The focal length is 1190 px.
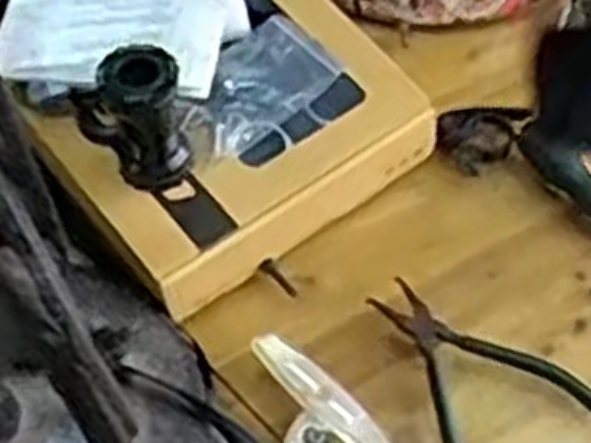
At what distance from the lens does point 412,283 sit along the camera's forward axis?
0.79 meters

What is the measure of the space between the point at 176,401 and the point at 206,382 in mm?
38

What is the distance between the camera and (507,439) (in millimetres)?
732

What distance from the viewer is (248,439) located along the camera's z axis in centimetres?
71.0

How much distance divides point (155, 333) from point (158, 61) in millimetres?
166

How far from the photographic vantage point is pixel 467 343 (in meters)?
0.75

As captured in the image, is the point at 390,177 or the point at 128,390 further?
the point at 390,177

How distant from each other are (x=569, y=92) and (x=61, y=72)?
0.57 meters

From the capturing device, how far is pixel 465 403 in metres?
0.74

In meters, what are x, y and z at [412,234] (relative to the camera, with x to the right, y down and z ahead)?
(0.079, 0.009, 0.805)

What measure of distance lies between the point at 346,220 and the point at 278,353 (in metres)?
0.11

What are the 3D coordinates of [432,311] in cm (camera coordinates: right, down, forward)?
(8.9, 5.8, 76.7)

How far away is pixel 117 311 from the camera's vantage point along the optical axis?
75.1 centimetres

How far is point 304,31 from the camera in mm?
812

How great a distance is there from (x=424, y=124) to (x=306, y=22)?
0.345ft

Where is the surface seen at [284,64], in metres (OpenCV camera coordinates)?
(-0.007, -0.107, 0.818)

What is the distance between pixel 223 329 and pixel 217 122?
0.453 feet

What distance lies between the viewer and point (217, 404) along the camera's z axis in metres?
0.74

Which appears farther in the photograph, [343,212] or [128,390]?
[343,212]

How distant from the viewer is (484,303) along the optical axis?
78.5cm
